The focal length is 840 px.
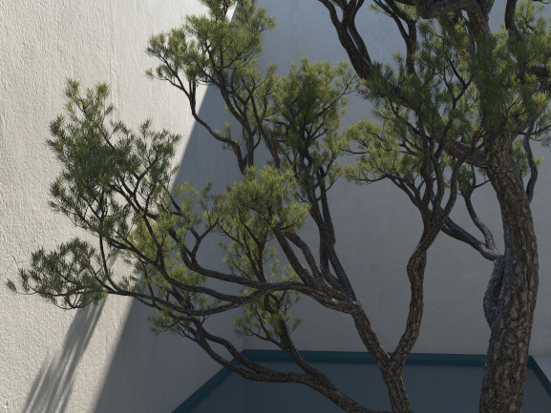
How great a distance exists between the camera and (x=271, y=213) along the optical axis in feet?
9.52

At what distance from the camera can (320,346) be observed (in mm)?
6360

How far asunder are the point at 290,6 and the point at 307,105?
8.28ft

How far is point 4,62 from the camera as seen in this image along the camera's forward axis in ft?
9.09

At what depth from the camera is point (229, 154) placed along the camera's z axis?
598cm

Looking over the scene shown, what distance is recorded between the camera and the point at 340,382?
5477 millimetres

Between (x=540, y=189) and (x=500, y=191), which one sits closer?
(x=500, y=191)

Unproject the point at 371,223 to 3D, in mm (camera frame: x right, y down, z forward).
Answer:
(722, 129, 6285)

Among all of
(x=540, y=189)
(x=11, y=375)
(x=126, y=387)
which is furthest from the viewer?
(x=540, y=189)

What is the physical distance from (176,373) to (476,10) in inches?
107

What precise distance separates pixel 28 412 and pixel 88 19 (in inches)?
61.5

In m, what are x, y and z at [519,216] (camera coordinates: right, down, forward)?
(0.97, 0.04, 3.32)

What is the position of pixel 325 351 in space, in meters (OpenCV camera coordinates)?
(0.38, 1.10, 6.36)

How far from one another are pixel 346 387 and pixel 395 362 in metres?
2.11

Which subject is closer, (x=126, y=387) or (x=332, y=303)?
(x=332, y=303)

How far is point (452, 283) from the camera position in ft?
20.3

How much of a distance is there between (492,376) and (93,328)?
1.62 meters

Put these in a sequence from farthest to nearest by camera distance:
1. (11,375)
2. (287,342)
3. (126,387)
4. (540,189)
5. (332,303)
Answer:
1. (540,189)
2. (126,387)
3. (287,342)
4. (332,303)
5. (11,375)

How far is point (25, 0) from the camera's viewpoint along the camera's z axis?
292cm

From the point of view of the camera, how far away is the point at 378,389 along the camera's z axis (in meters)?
5.27

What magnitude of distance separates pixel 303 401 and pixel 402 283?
62.5 inches

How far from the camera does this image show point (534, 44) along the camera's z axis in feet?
7.66

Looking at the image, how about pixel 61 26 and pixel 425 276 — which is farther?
pixel 425 276
